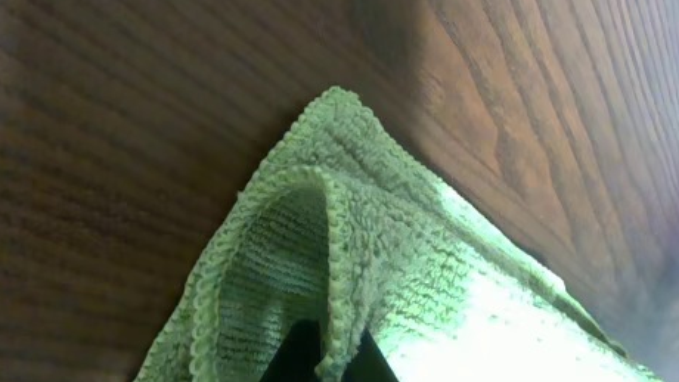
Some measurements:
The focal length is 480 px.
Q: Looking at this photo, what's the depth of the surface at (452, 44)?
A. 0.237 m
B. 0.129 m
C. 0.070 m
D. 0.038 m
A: B. 0.129 m
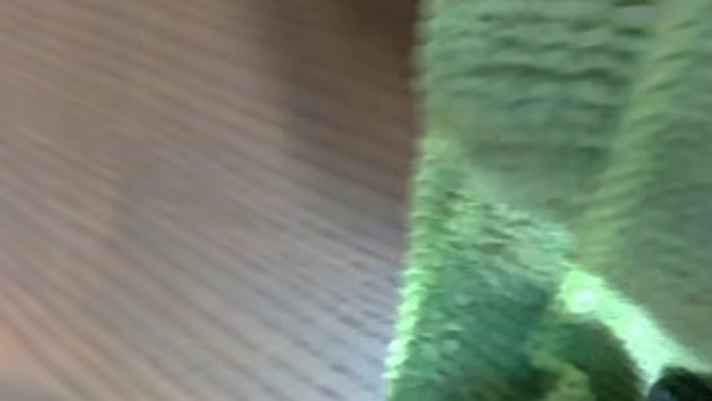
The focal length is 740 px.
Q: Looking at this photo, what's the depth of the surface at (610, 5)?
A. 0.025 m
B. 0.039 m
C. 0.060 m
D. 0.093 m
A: D. 0.093 m
